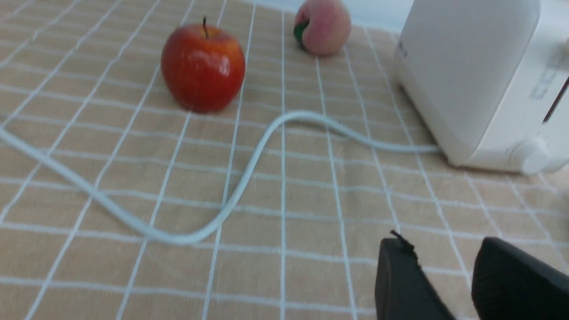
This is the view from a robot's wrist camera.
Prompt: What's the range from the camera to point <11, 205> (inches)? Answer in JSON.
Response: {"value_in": 10.9}

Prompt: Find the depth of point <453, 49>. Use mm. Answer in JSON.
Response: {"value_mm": 406}

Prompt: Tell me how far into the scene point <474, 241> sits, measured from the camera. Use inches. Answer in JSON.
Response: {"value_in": 13.4}

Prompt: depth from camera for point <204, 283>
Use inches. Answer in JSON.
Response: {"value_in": 10.2}

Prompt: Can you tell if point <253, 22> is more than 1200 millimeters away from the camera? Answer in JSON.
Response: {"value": false}

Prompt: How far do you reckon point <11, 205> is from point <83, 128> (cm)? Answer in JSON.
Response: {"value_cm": 10.0}

